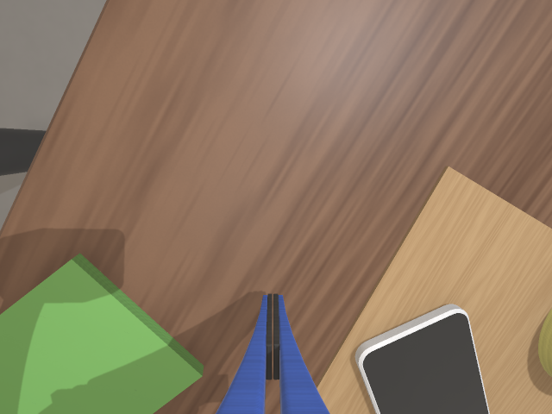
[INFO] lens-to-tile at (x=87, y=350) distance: 0.140 metres
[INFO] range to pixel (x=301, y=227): 0.150 metres
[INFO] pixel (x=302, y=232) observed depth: 0.151 metres
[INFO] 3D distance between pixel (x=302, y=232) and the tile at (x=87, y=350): 0.126 metres
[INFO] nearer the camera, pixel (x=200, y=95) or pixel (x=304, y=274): Pixel (x=200, y=95)
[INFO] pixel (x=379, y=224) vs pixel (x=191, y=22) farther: Pixel (x=379, y=224)
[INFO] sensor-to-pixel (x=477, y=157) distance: 0.156 metres
